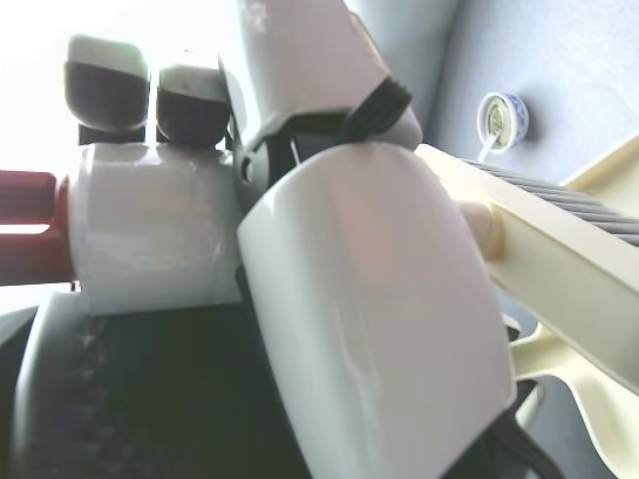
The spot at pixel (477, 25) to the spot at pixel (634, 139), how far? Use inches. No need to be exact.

It's about 6 inches.

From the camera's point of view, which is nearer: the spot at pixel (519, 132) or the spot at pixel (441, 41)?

It looks like the spot at pixel (519, 132) is nearer.

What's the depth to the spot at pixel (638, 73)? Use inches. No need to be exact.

7 inches, roughly.

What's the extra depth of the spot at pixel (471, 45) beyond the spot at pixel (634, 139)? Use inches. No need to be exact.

The spot at pixel (471, 45) sits 4 inches further back.

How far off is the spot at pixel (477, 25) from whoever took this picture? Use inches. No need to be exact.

11 inches or so.

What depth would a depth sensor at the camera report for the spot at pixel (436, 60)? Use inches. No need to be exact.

13 inches or so.

